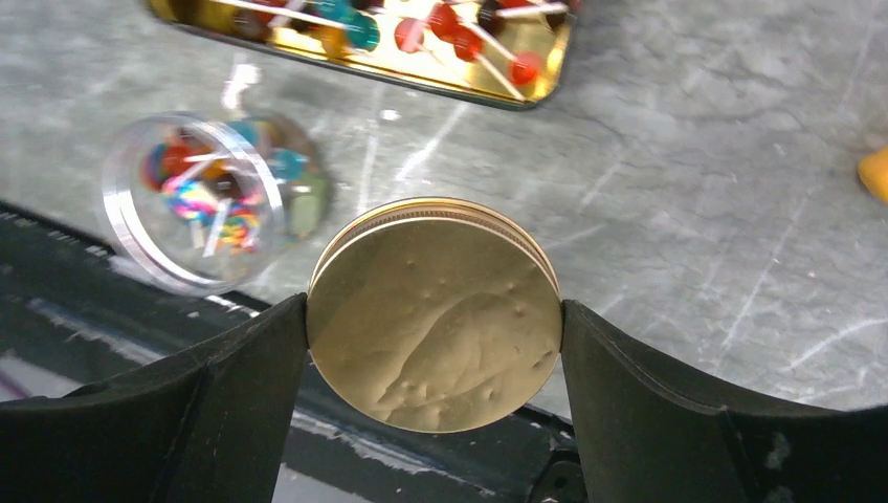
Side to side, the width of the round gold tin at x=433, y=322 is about 7.8 cm.
